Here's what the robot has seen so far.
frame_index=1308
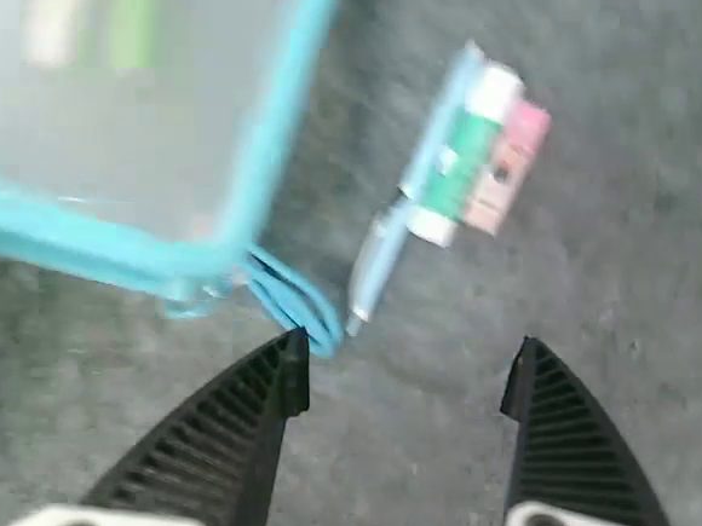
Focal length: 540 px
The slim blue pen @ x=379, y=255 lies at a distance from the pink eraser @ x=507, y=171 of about 7.1 cm.
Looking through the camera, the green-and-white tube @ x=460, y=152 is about 24.9 cm away.
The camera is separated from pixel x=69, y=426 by 27.0 cm.
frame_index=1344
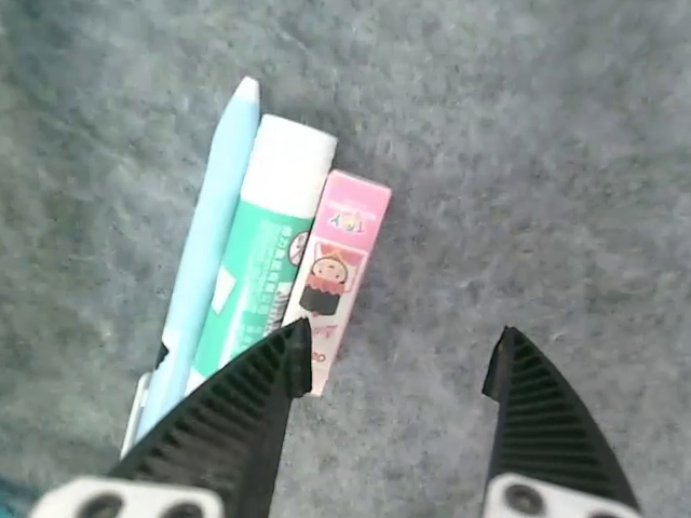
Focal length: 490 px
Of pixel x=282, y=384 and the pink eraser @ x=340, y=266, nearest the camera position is pixel x=282, y=384.
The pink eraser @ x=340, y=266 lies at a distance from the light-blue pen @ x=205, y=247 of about 3.9 cm.
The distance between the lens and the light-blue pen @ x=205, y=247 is 13.7 cm.
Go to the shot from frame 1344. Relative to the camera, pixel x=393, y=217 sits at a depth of 14.2 cm.
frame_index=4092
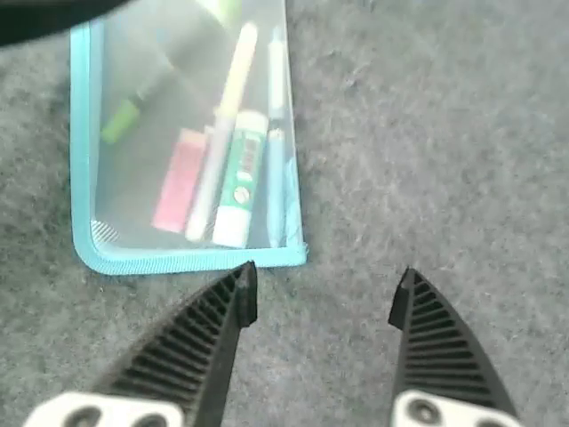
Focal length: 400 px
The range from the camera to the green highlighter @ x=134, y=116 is 23.8 cm.
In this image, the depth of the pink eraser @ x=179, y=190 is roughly 23.8 cm.
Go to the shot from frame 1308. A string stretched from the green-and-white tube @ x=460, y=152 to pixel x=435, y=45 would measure 5.0 cm.
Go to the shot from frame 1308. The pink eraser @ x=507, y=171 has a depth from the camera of 25.2 cm.
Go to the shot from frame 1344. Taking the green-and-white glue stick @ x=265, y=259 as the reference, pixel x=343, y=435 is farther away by 2.3 cm.
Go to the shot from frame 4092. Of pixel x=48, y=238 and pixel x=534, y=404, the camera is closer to pixel x=48, y=238.
